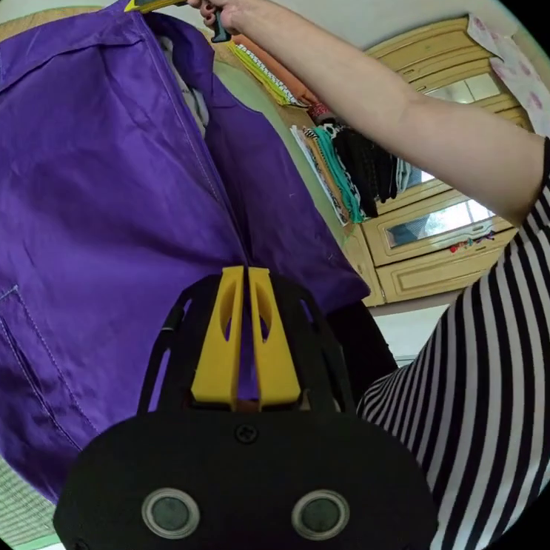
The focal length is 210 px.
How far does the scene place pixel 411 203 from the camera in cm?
121.7

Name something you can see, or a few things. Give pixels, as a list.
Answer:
- purple vest [81,226]

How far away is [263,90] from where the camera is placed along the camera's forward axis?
55.8 centimetres

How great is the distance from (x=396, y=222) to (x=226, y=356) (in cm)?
157.9

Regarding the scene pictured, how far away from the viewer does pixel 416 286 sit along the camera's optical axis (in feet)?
4.647

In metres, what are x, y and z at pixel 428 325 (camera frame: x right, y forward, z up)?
(1.249, 1.407, -0.390)

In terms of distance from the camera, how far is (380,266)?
1.493 meters

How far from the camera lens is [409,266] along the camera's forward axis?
1.378 meters

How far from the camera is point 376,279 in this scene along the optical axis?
1556 mm

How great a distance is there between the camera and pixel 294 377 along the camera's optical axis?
0.225 feet

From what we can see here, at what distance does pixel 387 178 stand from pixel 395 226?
0.607 m

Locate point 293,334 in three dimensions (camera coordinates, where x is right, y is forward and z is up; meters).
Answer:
(0.008, 0.084, -0.024)

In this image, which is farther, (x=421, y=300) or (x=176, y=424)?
(x=421, y=300)

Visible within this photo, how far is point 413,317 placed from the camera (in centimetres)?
144.9

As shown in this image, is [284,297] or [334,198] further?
[334,198]

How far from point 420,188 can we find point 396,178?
532 mm

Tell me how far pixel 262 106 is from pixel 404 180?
2.364 feet

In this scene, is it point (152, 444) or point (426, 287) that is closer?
point (152, 444)
